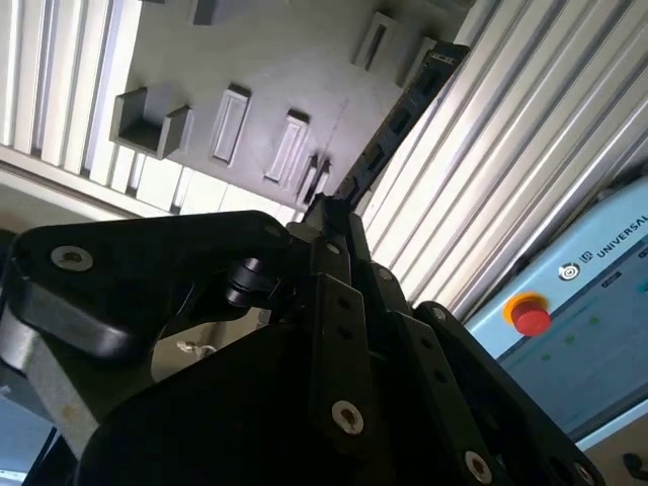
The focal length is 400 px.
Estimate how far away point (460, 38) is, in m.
0.283
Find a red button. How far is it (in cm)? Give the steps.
Pixel: (530, 316)
Opposite edges: (520, 303), (541, 333)
Size in pixels = √((541 − 520)² + (333 − 303)²) = 37 px
Real size ≈ 3.0 cm
Distance from the camera = focal length × real size ÷ size in pixels = 400 × 3.0 ÷ 37 = 32.4 cm
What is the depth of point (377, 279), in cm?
12.0
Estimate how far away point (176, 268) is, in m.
0.082
